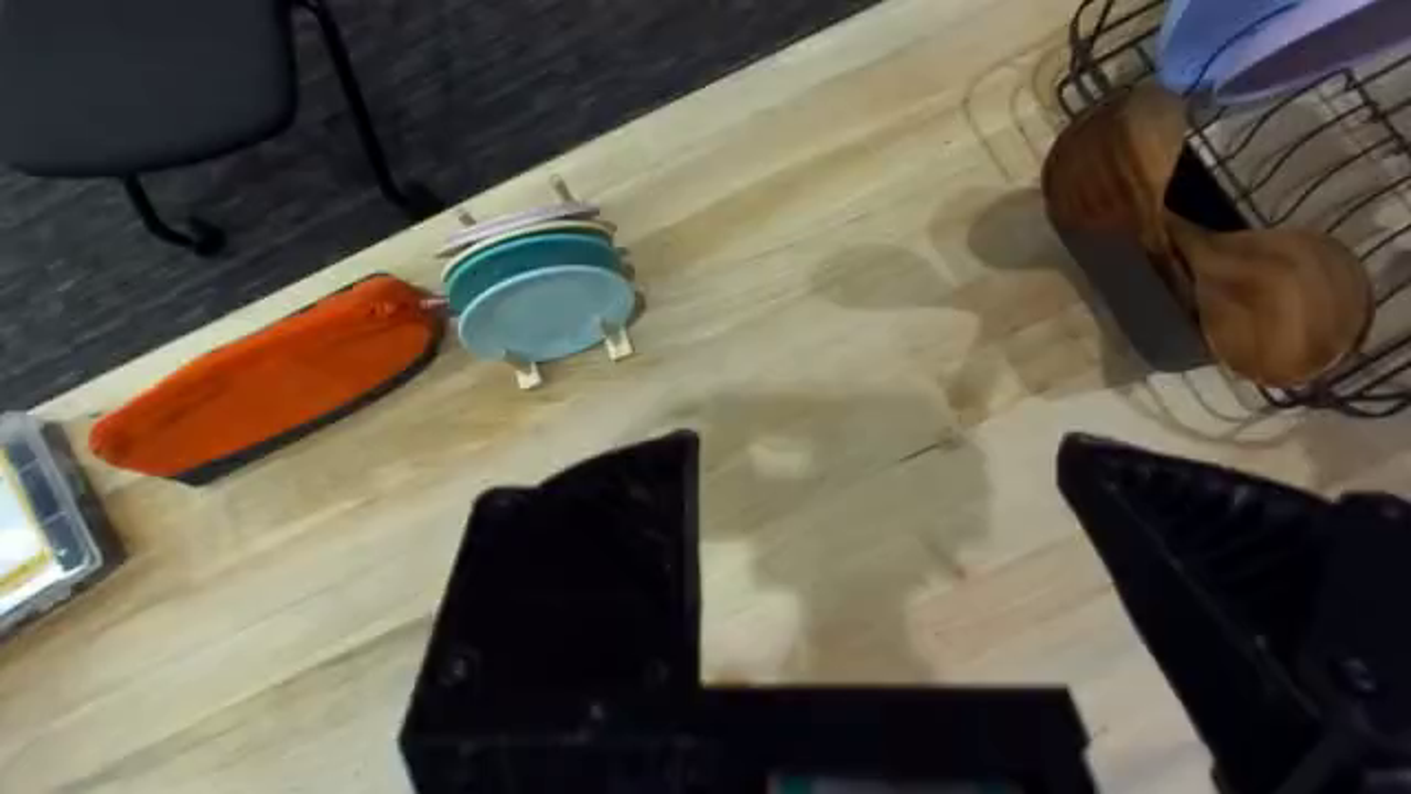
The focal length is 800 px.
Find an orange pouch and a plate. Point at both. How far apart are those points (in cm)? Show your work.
Orange pouch: at (276, 384), depth ~ 52.8 cm
Plate: at (532, 320), depth ~ 51.5 cm
Offset in the image plane ~ 17.6 cm
Depth offset = 52.8 - 51.5 = 1.3 cm
Total distance = sqrt(offset in the image plane**2 + depth offset**2) = sqrt(17.6**2 + 1.3**2) = 17.6 cm
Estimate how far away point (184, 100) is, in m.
1.15
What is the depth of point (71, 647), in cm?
58.5
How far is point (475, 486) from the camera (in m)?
0.58
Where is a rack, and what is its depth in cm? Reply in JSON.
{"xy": [1295, 162], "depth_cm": 56.3}
